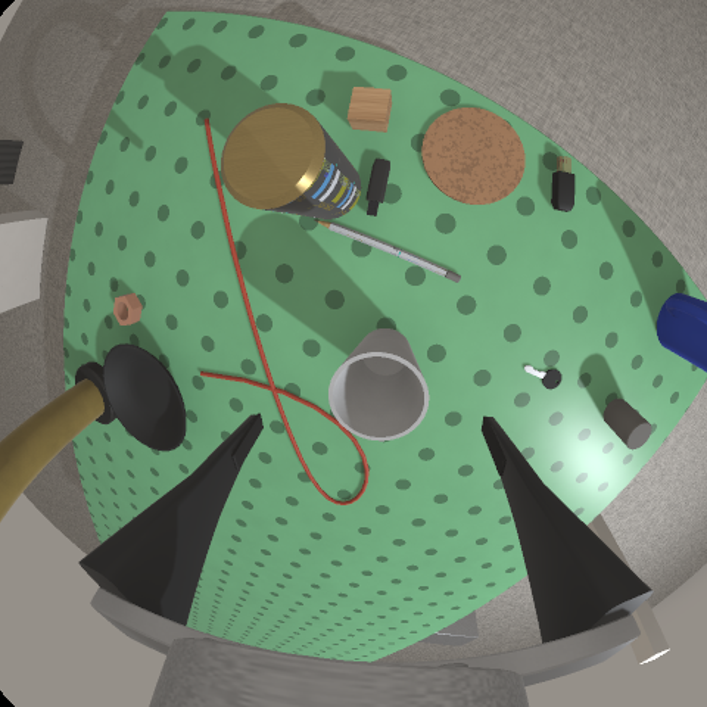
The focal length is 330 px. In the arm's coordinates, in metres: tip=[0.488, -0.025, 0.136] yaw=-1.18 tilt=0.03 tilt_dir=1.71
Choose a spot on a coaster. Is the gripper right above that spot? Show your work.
Coaster: pixel (473, 156)
Where the gripper would land: (382, 353)
Gap right in the image ≈ 0.068 m
Gap up in the image ≈ 0.141 m
Image right, in the arm's axes = (cos(yaw), sin(yaw)) = (cos(-1.18), sin(-1.18)) = (0.381, -0.925)
Image up, in the arm's axes = (-sin(yaw), cos(yaw)) = (0.925, 0.381)
Move = gap right × image right + gap up × image up = 0.068 × (0.381, -0.925) + 0.141 × (0.925, 0.381) = (0.156, -0.009) m
Goal = tip + move = (0.488, -0.025) + (0.156, -0.009) = (0.644, -0.034) m
Distance to move = √(0.156² + (-0.009)²) = 0.156 m
Lined up (within 0.02 m)? 0.156 ≥ 0.02, so no
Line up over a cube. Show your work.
Cube: pixel (370, 109)
Where the gripper would land: (382, 353)
Gap right in the image ≈ -0.014 m
Gap up in the image ≈ 0.171 m
Image right, in the arm's axes = (cos(yaw), sin(yaw)) = (cos(-1.18), sin(-1.18)) = (0.381, -0.925)
Image up, in the arm's axes = (-sin(yaw), cos(yaw)) = (0.925, 0.381)
Move = gap right × image right + gap up × image up = -0.014 × (0.381, -0.925) + 0.171 × (0.925, 0.381) = (0.153, 0.078) m
Goal = tip + move = (0.488, -0.025) + (0.153, 0.078) = (0.641, 0.053) m
Distance to move = √(0.153² + 0.078²) = 0.172 m
Already lined up (within 0.02 m)? 0.172 ≥ 0.02, so no
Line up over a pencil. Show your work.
Pencil: pixel (392, 249)
Where the gripper would land: (382, 353)
Gap right in the image ≈ 0.003 m
Gap up in the image ≈ 0.059 m
Image right, in the arm's axes = (cos(yaw), sin(yaw)) = (cos(-1.18), sin(-1.18)) = (0.381, -0.925)
Image up, in the arm's axes = (-sin(yaw), cos(yaw)) = (0.925, 0.381)
Move = gap right × image right + gap up × image up = 0.003 × (0.381, -0.925) + 0.059 × (0.925, 0.381) = (0.056, 0.020) m
Goal = tip + move = (0.488, -0.025) + (0.056, 0.020) = (0.544, -0.005) m
Distance to move = √(0.056² + 0.020²) = 0.059 m
Already lined up (within 0.02 m)? 0.059 ≥ 0.02, so no
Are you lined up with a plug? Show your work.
Plug: pixel (377, 184)
Where the gripper would land: (382, 353)
Gap right in the image ≈ -0.009 m
Gap up in the image ≈ 0.113 m
Image right, in the arm's axes = (cos(yaw), sin(yaw)) = (cos(-1.18), sin(-1.18)) = (0.381, -0.925)
Image up, in the arm's axes = (-sin(yaw), cos(yaw)) = (0.925, 0.381)
Move = gap right × image right + gap up × image up = -0.009 × (0.381, -0.925) + 0.113 × (0.925, 0.381) = (0.101, 0.051) m
Goal = tip + move = (0.488, -0.025) + (0.101, 0.051) = (0.589, 0.026) m
Distance to move = √(0.101² + 0.051²) = 0.113 m
Lined up (within 0.02 m)? 0.113 ≥ 0.02, so no
